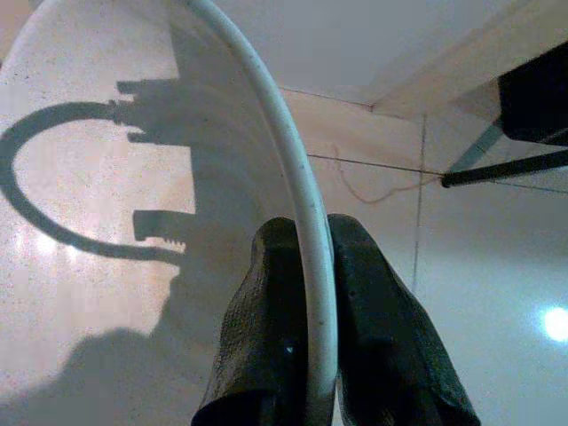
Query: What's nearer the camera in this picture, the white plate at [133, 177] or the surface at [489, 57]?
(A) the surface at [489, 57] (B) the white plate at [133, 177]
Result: B
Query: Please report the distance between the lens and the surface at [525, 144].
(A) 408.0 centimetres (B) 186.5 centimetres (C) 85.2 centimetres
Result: C
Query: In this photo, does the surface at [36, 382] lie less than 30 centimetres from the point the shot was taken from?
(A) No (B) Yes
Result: B
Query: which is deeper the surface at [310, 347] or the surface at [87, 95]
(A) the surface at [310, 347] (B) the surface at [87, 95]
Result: B
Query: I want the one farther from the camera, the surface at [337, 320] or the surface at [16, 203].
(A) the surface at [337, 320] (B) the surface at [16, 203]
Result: B
